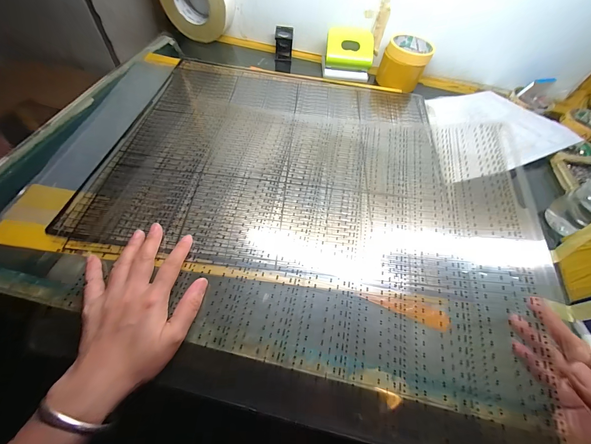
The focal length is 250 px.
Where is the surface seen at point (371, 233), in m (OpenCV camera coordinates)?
(0.100, 0.015, 0.334)

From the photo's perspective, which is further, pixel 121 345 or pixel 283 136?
pixel 283 136

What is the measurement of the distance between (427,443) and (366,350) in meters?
0.086

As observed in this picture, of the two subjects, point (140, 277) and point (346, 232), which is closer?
point (140, 277)

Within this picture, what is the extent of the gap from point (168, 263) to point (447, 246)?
32.3 centimetres

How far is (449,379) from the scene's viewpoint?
246 millimetres

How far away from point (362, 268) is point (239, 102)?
14.62 inches

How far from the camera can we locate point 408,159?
15.27 inches

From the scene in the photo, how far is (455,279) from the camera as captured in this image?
0.289 meters

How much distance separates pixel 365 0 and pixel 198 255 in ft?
1.950

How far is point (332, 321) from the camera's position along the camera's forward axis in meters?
0.272

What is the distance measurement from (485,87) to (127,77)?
77.7 cm

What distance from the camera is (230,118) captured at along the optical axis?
44.4cm

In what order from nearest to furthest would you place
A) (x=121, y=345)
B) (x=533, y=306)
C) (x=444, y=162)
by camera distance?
(x=121, y=345) < (x=533, y=306) < (x=444, y=162)

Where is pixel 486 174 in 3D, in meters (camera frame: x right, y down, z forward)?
(0.263, -0.065, 0.351)

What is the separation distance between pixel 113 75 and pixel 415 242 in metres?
0.614

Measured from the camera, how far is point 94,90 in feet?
1.520

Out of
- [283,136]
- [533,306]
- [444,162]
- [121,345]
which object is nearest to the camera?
[121,345]

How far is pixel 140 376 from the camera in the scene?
8.67 inches

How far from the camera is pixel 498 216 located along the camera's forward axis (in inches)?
12.37

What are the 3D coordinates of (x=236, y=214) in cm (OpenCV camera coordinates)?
(-7.7, -1.0, 33.4)

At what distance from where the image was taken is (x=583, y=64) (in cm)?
53.3

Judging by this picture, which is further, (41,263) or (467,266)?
(41,263)
